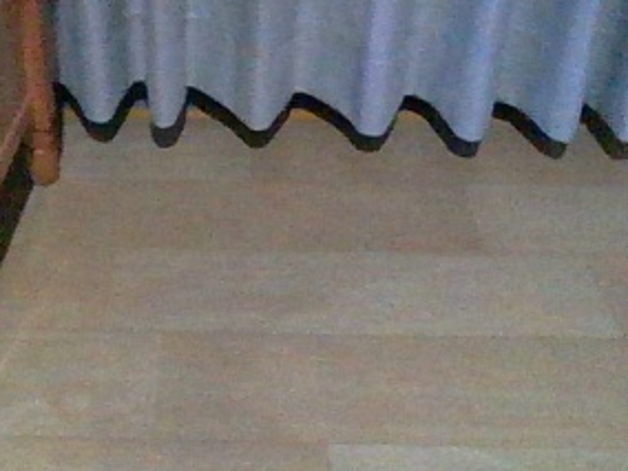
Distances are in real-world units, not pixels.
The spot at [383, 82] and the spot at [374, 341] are 36 cm apart.
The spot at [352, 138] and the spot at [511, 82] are 21 cm apart.
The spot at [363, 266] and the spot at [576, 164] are 36 cm apart.
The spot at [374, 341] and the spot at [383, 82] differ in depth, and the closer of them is the spot at [374, 341].
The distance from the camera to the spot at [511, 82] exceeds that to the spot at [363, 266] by 19 cm.
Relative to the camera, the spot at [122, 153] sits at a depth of 108 cm.
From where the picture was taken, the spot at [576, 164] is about 114 cm away.
